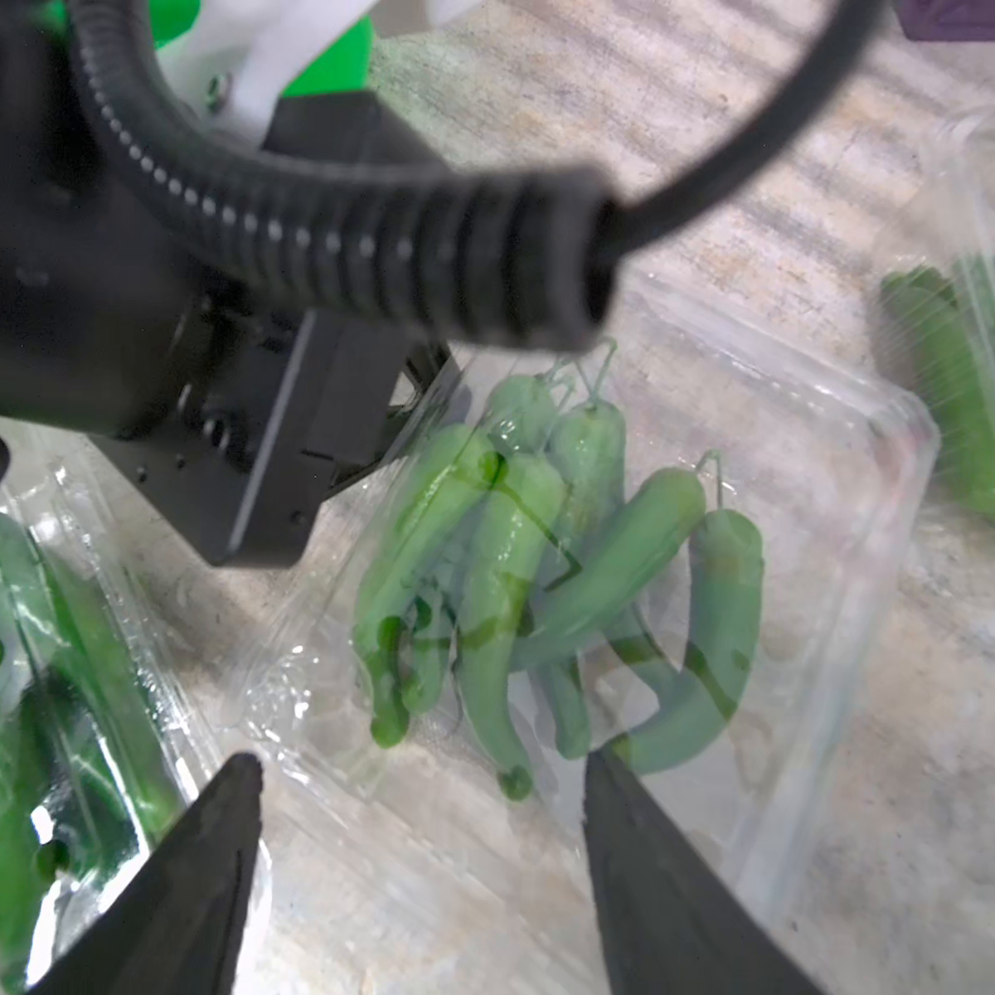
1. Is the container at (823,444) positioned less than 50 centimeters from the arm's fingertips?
yes
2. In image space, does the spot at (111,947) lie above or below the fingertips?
below
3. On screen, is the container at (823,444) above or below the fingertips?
above
